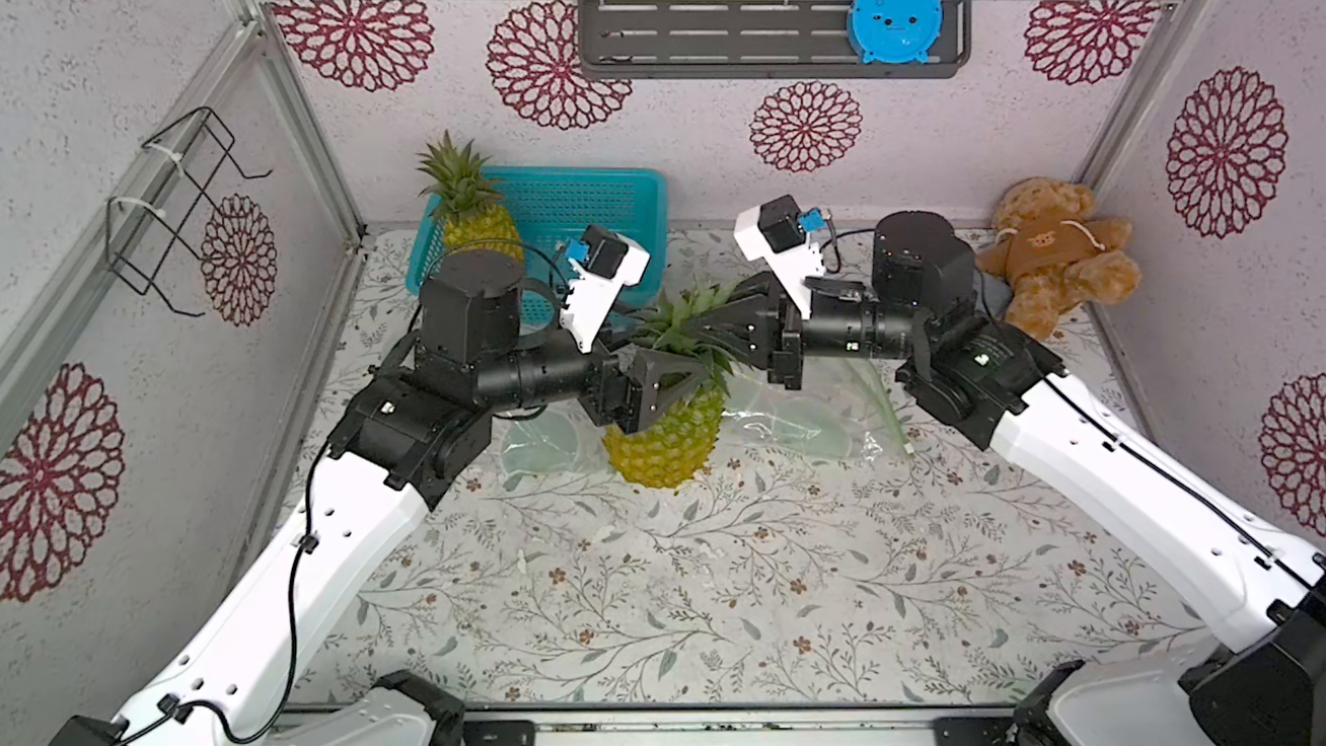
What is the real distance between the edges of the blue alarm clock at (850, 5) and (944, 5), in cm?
11.2
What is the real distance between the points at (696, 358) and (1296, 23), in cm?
77.8
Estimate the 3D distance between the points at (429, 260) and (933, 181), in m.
0.803
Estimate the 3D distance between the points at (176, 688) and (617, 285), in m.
0.357
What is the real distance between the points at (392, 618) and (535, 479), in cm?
22.0
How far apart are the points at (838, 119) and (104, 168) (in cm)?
91.1
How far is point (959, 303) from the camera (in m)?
0.546
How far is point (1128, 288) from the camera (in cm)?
97.0
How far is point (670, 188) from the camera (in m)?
1.217
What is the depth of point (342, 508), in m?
0.458
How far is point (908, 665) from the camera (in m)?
0.818
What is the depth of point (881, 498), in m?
0.940
